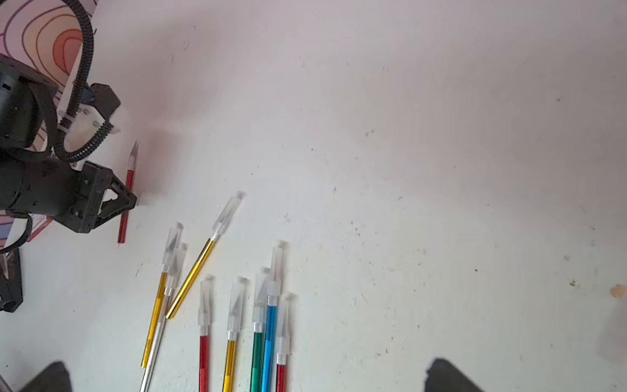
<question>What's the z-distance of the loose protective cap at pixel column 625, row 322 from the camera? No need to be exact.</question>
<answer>The depth is 25 centimeters.</answer>
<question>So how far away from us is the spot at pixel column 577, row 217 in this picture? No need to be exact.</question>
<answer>27 centimeters or so.</answer>
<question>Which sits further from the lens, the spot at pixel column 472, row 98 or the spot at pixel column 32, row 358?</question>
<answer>The spot at pixel column 32, row 358 is deeper.</answer>
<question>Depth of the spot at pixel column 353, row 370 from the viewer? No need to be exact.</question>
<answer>It's about 30 centimeters away.</answer>
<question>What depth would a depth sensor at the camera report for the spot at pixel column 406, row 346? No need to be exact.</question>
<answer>Estimated at 29 centimeters.</answer>
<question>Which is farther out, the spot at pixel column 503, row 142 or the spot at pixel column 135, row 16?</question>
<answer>The spot at pixel column 135, row 16, by depth.</answer>
